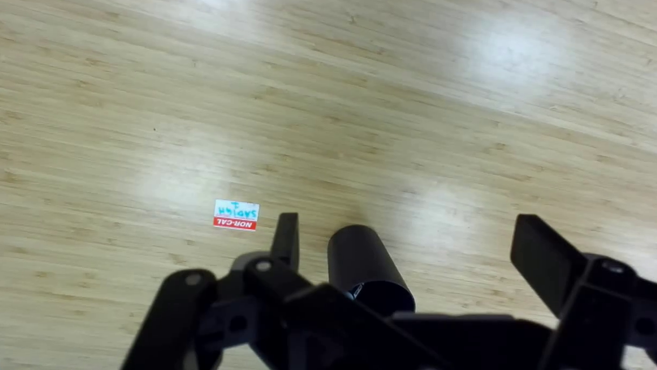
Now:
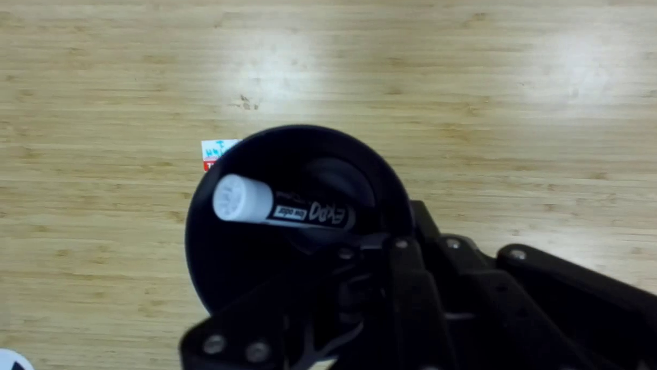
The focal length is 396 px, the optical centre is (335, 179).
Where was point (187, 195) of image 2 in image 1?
[191, 242]
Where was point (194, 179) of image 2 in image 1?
[201, 230]
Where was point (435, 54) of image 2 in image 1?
[453, 168]
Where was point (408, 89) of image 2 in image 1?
[421, 192]
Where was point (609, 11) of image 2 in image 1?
[595, 165]
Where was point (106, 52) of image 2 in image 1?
[124, 94]
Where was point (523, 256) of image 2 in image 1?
on the gripper
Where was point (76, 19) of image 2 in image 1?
[91, 50]
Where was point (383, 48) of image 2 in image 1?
[411, 154]
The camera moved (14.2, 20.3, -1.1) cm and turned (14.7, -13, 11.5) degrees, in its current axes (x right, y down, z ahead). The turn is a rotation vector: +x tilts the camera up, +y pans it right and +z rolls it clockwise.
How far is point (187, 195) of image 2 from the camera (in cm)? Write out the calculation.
Match in image 1: (191, 242)
Lens distortion: small
With the camera's turn undone = (191, 242) rotated by (-14.7, 13, -11.5) degrees = (305, 367)
Disparity in y = 367 − 195 = 172 px
Pixels from centre = 367 − 179 = 188 px
Depth = (focal length × move down − pixels from centre × move ahead) / disparity = (396 × 20.3 − 188 × (-1.1)) / 172 = (8038.8 − (-206.8)) / 172 = 8245.6 / 172 = 47.9 cm
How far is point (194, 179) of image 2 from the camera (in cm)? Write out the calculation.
Match in image 1: (201, 230)
Lens distortion: small
With the camera's turn undone = (201, 230) rotated by (-14.7, 13, -11.5) degrees = (313, 352)
Disparity in y = 352 − 179 = 173 px
Pixels from centre = 352 − 179 = 173 px
Depth = (focal length × move down − pixels from centre × move ahead) / disparity = (396 × 20.3 − 173 × (-1.1)) / 173 = (8038.8 − (-190.3)) / 173 = 8229.1 / 173 = 47.6 cm
